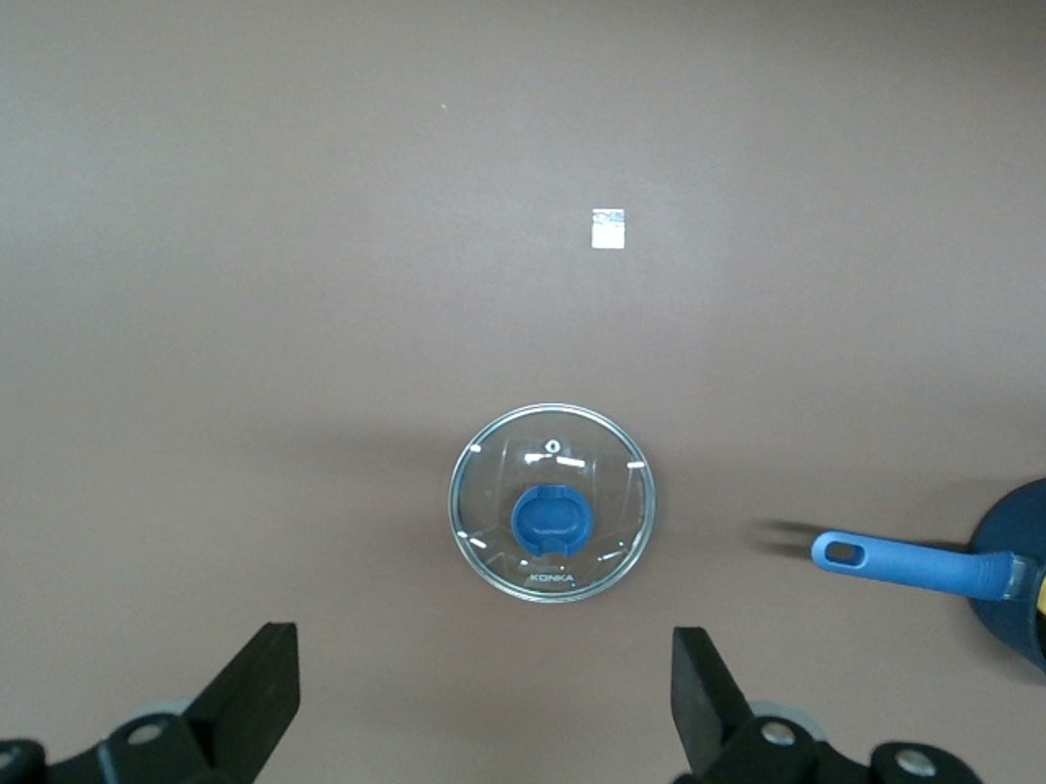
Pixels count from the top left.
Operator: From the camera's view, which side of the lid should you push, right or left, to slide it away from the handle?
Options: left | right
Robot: right
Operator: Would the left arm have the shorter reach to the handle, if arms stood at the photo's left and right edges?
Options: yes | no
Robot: no
